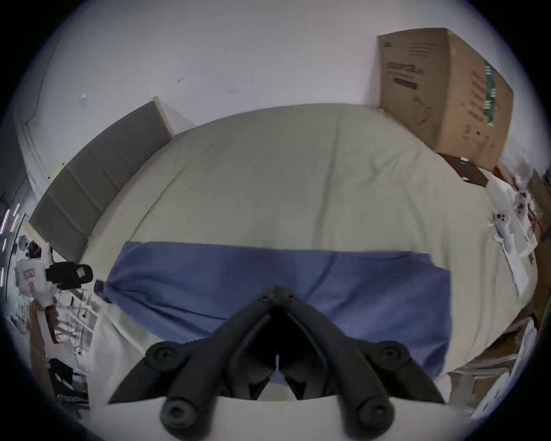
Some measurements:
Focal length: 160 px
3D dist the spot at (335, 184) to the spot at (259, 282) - 24.3 centimetres
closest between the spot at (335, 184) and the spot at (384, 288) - The spot at (384, 288)
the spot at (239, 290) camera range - 22.0 centimetres
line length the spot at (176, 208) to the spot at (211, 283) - 25.0 centimetres
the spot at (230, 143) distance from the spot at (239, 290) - 53.9 centimetres
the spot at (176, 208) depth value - 37.6 centimetres
